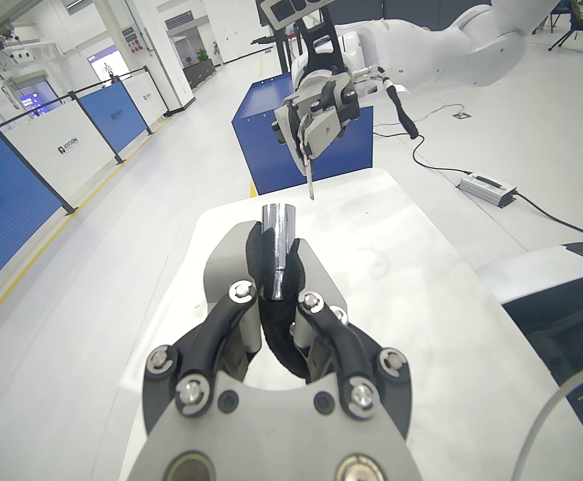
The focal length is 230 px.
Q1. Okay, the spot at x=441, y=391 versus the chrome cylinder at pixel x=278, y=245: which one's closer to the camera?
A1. Closer: the chrome cylinder at pixel x=278, y=245

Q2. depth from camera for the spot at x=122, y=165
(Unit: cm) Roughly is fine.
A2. The depth is 358 cm.

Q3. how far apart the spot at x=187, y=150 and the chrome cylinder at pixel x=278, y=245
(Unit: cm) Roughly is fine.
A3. Estimated: 372 cm.

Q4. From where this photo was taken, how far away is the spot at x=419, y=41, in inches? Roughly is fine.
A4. Its depth is about 11 in.

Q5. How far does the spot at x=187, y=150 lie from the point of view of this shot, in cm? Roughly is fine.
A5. I'd say 324 cm.

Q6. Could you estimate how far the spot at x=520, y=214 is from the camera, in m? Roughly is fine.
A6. Approximately 1.20 m.

